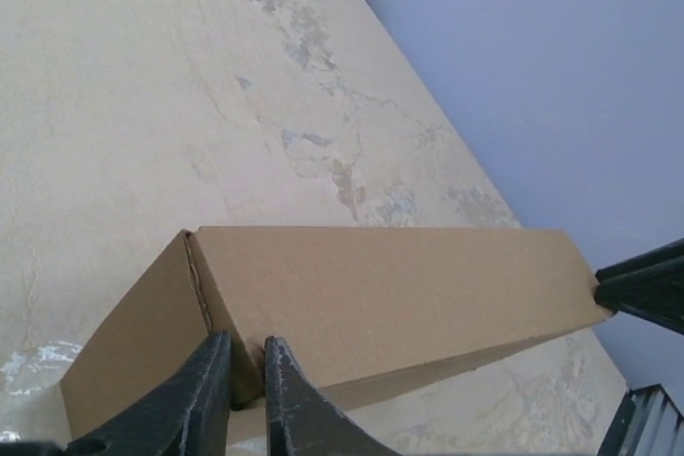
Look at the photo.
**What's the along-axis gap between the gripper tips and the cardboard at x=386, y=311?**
33 millimetres

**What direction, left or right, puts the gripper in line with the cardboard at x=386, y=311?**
Right

